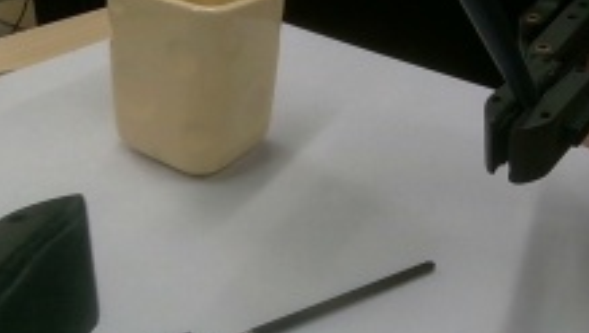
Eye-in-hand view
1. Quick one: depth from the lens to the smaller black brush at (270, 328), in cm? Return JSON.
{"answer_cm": 26.8}
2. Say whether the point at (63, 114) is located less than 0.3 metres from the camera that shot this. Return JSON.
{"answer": false}
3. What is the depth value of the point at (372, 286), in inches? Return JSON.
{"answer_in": 11.8}
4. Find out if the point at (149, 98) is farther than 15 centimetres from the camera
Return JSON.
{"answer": true}
